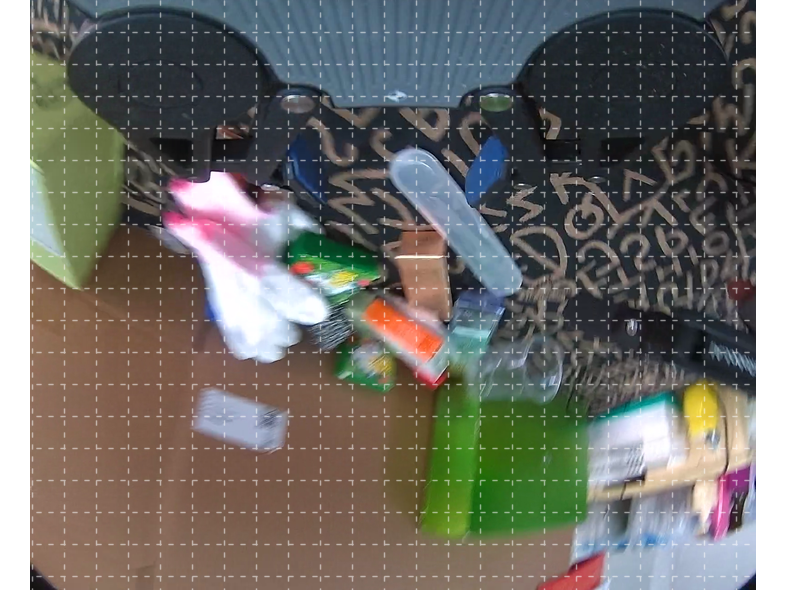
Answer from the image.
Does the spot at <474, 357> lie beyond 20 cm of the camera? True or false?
True
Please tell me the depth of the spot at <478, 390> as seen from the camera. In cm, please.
28.8
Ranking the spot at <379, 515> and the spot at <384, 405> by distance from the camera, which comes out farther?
spot at <384, 405>
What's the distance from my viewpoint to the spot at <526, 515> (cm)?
29.9
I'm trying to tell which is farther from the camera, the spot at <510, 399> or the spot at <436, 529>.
spot at <510, 399>
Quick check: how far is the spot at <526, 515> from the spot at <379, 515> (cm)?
17.0
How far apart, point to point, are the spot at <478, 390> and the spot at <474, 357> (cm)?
3.1
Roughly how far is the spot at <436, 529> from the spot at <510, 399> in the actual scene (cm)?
17.6
